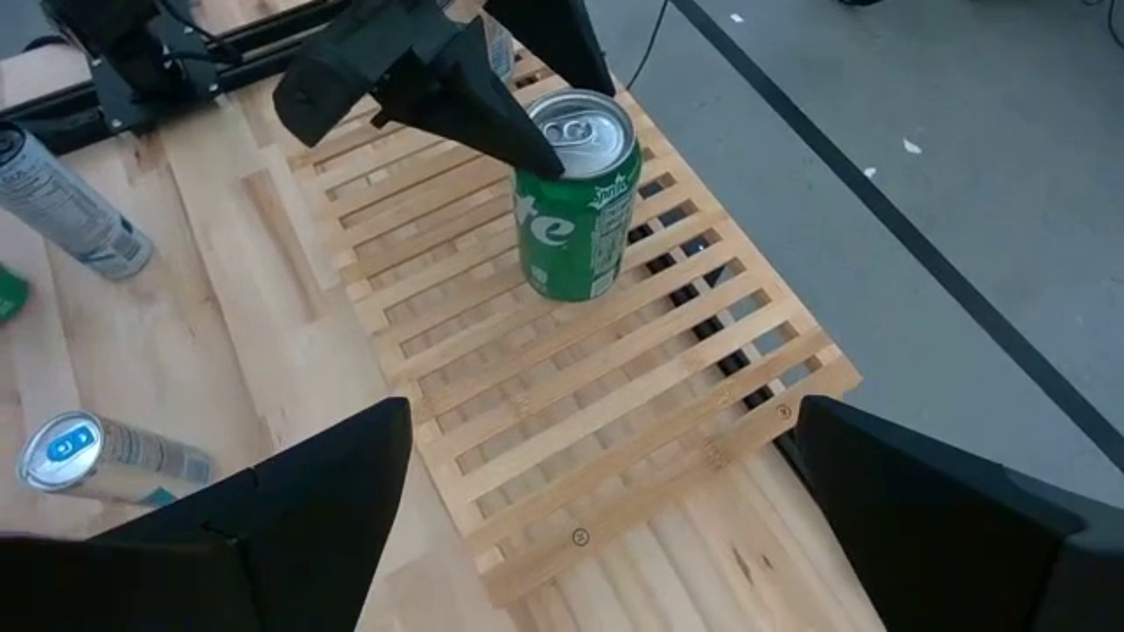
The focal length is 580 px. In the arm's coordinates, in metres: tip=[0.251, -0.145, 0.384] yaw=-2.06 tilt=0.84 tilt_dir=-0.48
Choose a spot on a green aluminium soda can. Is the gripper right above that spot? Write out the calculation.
Green aluminium soda can: at (576, 199)
Where the gripper would land: (583, 547)
Offset right in the image ≈ -0.004 m
Offset up in the image ≈ 0.139 m
Image right, in the arm's axes = (cos(yaw), sin(yaw)) = (cos(-2.06), sin(-2.06)) = (-0.470, -0.883)
Image up, in the arm's axes = (-sin(yaw), cos(yaw)) = (0.883, -0.470)
Move = offset right · image right + offset up · image up = -0.004 · (-0.470, -0.883) + 0.139 · (0.883, -0.470) = (0.125, -0.062) m
New position = tip + move = (0.251, -0.145) + (0.125, -0.062) = (0.376, -0.207) m
Distance to move = √(0.125² + (-0.062)²) = 0.140 m
Lined up (within 0.02 m)? 0.140 ≥ 0.02, so no
